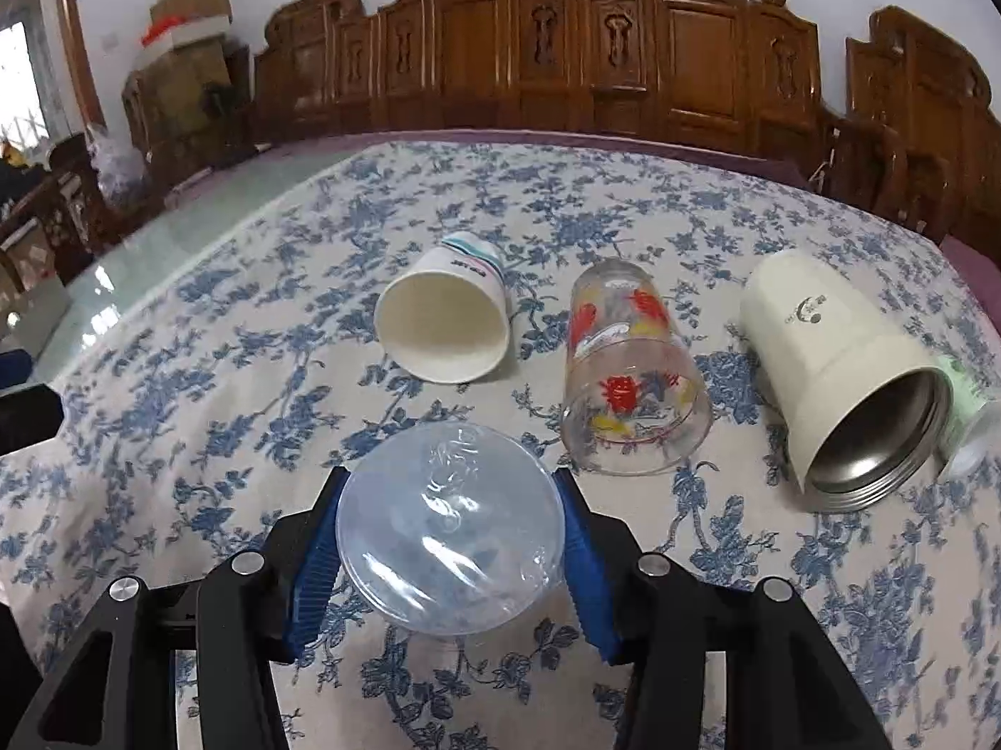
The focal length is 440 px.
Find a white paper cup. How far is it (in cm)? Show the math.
Location: (443, 316)
Opposite edges: (412, 265), (497, 365)
Apparent size = √((497 - 412)² + (365 - 265)²) = 131 px
Real size ≈ 7.0 cm
Distance = focal length · real size / apparent size = 440 · 7.0 / 131 = 23.5 cm
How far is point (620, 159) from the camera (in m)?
0.53
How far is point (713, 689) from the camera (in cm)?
11.2
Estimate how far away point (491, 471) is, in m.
0.11
